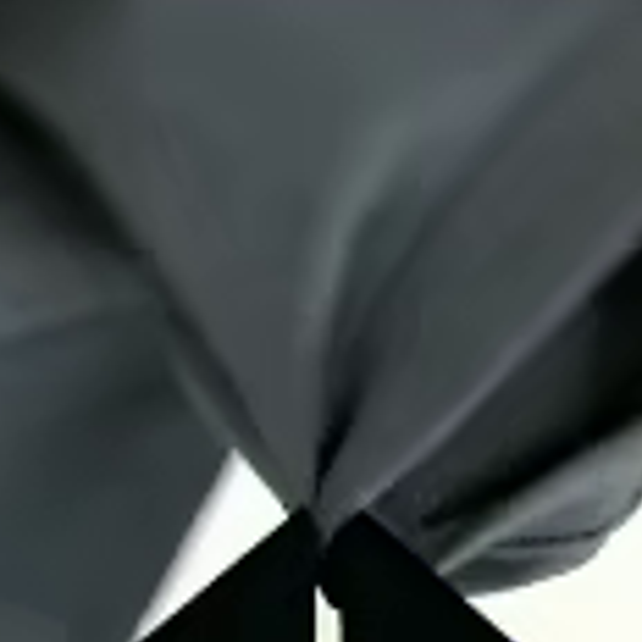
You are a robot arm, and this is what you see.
Prompt: How far is the surface at (130, 445) from where the picture was taken, in mm? Return JSON.
Response: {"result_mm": 360}

Prompt: Work out how far the surface at (163, 451) is from the camera's viewpoint. (Unit: mm) Return JSON.
Response: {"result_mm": 363}

Prompt: depth from camera for the surface at (179, 500)
(Unit: mm) Return JSON.
Response: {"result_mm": 368}

Prompt: How far does the camera sit from the surface at (80, 428), in mm? Return JSON.
Response: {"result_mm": 353}

Prompt: What's the depth of the surface at (8, 517) in this frame, in mm? Return JSON.
Response: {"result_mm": 351}

Prompt: Determine whether the surface at (107, 412) or the surface at (561, 589) is closer to the camera. Return JSON.
Response: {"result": "surface at (107, 412)"}

